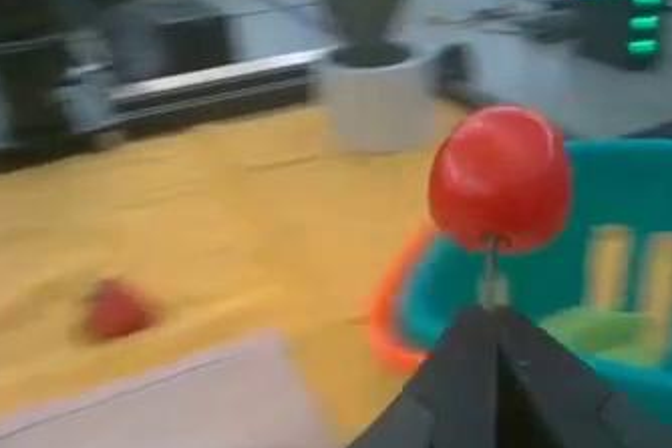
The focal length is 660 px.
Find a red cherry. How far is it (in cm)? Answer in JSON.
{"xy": [499, 175], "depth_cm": 10.7}
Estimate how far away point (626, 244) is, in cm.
32.1
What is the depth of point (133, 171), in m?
0.553
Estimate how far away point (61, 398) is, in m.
0.318
